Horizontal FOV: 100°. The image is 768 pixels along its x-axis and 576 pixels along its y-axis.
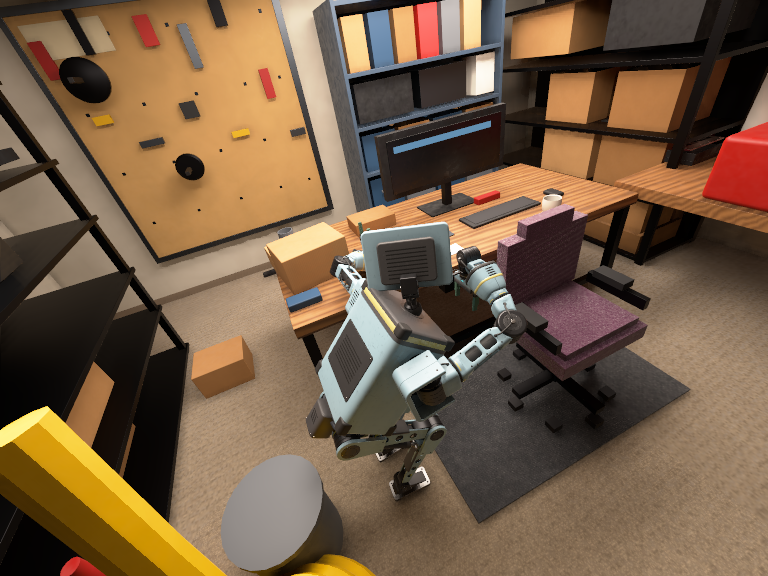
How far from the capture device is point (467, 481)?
5.218ft

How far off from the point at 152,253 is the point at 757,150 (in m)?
4.352

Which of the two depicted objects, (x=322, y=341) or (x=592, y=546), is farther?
(x=322, y=341)

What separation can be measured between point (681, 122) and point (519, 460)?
238.2 cm

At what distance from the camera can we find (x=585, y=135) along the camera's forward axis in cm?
281.0

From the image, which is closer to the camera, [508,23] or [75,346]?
[75,346]

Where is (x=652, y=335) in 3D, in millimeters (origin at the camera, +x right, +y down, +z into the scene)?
(1764, 312, 2132)

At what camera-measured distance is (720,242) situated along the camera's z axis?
2.778m

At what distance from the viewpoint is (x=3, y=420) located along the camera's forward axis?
1.298m

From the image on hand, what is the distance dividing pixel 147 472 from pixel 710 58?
13.293ft

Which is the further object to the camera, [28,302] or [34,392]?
[28,302]

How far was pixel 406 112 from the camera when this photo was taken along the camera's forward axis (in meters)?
2.974

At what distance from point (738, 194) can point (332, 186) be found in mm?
3132

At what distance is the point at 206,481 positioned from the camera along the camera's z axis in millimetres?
1820

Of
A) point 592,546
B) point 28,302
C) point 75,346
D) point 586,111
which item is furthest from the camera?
point 586,111

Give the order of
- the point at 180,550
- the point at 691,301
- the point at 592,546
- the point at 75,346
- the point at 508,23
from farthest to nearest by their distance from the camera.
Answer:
the point at 508,23, the point at 691,301, the point at 75,346, the point at 592,546, the point at 180,550

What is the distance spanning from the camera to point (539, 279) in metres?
1.668

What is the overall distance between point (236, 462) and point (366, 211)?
1815 mm

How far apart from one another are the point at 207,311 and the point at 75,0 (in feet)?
7.966

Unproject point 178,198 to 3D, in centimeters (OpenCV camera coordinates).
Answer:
(-189.6, -82.6, 299.5)

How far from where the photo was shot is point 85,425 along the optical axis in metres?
1.540

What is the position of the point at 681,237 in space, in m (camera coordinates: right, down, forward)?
(2.624, -0.445, 2.862)

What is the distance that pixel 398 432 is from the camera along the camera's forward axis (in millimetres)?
1311
